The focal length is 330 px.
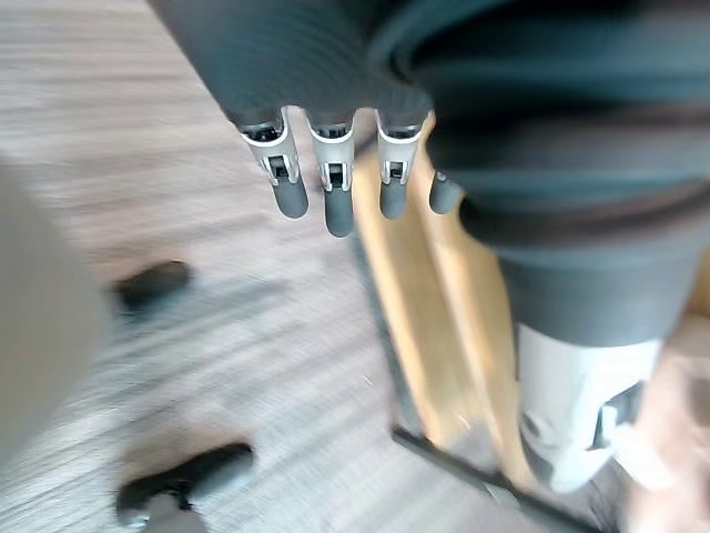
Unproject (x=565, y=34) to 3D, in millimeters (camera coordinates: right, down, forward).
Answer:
(23, -28, 38)

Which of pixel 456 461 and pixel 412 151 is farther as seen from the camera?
pixel 456 461

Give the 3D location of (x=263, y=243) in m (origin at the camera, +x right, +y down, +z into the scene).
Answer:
(-0.174, -0.056, 0.579)

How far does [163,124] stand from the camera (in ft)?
1.703

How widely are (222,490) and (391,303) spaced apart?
384 mm

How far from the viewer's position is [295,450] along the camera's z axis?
0.573 meters

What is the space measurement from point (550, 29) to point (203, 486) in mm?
604

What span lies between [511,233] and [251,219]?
22.18 inches

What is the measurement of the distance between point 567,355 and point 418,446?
637 millimetres

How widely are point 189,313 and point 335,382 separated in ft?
0.913

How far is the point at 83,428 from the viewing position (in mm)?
445

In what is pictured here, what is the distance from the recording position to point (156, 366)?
0.490m

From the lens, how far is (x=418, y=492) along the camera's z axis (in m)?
0.684

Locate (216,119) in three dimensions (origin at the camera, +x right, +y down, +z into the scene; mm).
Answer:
(-244, -260, 556)

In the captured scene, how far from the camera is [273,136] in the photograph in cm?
12.1

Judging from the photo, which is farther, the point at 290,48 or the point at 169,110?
the point at 169,110

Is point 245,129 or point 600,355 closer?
point 600,355

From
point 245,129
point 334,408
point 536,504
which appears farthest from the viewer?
point 334,408

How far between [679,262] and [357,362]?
623mm

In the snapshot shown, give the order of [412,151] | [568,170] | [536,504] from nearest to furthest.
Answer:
[568,170] → [412,151] → [536,504]

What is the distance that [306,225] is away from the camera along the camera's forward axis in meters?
0.621

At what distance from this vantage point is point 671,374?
0.909 feet

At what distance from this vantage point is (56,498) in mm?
424
